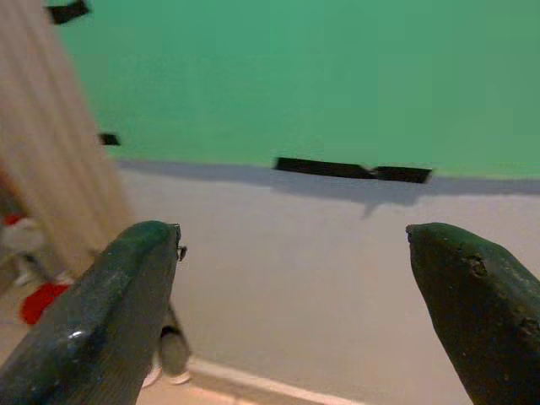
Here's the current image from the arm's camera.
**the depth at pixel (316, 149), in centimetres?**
The depth is 36.1 centimetres.

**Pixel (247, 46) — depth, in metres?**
Maybe 0.318 metres.

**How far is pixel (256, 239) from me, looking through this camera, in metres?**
The depth is 0.482 metres.

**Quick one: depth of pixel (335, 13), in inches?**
11.0 inches or so.

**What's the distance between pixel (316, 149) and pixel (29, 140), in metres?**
About 0.740 metres apart.

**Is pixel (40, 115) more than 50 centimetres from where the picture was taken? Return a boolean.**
true

